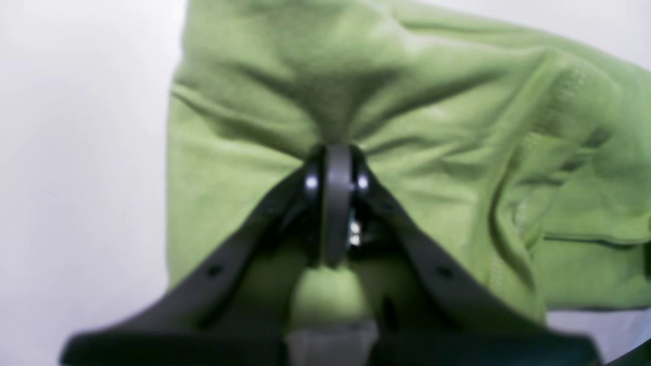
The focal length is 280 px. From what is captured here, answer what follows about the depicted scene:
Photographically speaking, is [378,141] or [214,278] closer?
[214,278]

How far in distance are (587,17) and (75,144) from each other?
0.24 metres

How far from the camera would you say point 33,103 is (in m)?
0.10

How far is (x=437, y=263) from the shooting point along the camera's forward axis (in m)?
0.07

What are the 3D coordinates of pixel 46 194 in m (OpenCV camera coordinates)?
(-0.111, 0.004, 0.106)

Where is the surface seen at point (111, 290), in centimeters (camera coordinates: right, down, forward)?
(-9.4, 4.5, 11.7)

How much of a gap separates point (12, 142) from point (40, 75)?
0.088 ft

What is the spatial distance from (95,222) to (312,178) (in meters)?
0.09

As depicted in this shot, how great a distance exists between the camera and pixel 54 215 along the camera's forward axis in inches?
4.27

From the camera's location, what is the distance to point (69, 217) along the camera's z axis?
11.0 cm

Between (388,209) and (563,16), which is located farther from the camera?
(563,16)

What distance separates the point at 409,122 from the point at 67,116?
13.1 cm

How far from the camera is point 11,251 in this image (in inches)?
4.24

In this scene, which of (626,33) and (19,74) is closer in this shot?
(19,74)

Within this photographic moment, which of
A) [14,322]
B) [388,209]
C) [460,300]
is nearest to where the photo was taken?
[460,300]

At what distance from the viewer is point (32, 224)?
10.7 centimetres

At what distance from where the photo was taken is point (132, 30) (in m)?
0.10

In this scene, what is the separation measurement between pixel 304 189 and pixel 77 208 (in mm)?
95

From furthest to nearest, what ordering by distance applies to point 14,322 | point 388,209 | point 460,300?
point 14,322, point 388,209, point 460,300

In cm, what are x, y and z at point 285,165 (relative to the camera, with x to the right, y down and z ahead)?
(-1.8, -0.8, 10.6)

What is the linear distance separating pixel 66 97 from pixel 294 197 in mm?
96

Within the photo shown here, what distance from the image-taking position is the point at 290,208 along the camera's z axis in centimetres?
8.8

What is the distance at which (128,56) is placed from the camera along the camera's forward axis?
10.4 cm
